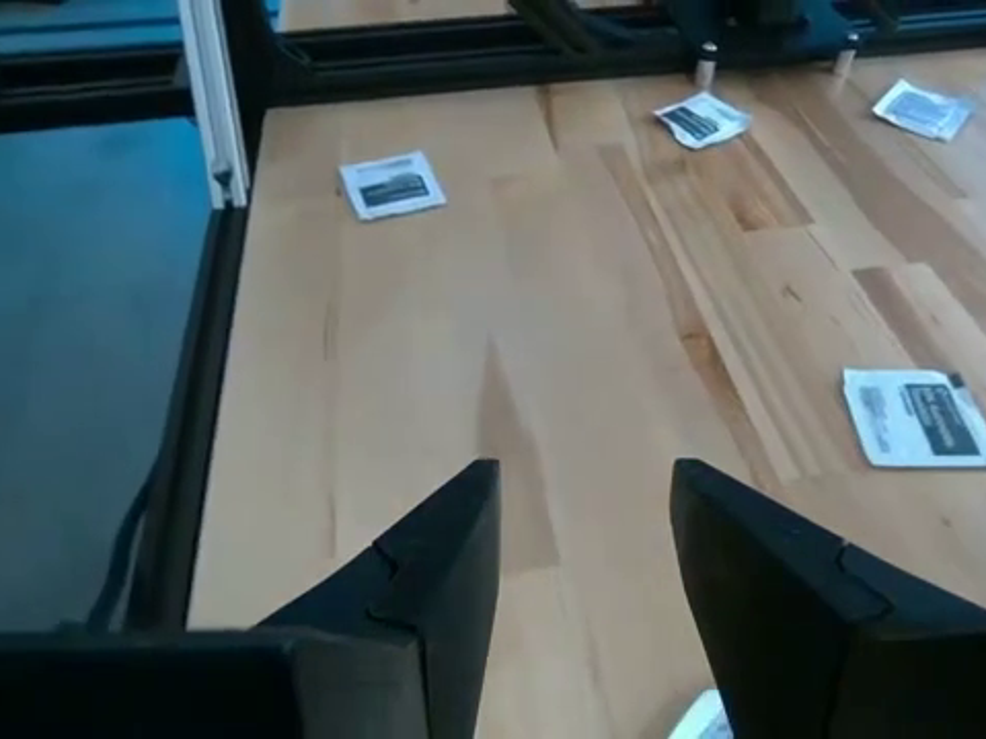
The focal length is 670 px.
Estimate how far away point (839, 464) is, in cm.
27.0
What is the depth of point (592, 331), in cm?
31.7
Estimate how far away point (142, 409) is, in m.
0.29
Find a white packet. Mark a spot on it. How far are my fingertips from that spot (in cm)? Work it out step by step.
Where the fingertips would meet: at (596, 483), depth ≈ 10.9 cm
White packet: at (927, 113), depth ≈ 44.2 cm
Forward = object depth - fingertip depth = 44.2 - 10.9 = 33.3 cm
Right of the fingertips ≈ 25.4 cm
Down from the fingertips ≈ -19.0 cm
Total distance = sqrt(forward^2 + right^2 + down^2) = sqrt(33.3^2 + 25.4^2 + (-19.0)^2) = 46.0 cm
